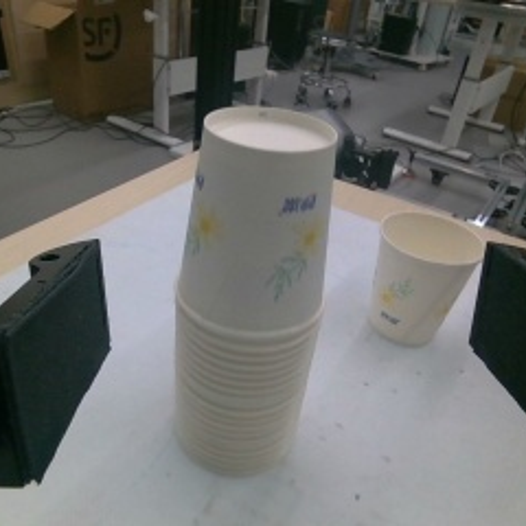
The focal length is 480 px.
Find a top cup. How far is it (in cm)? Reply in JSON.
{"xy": [253, 270], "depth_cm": 18.9}
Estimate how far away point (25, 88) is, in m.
2.500
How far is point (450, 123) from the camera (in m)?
2.438
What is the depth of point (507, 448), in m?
0.288
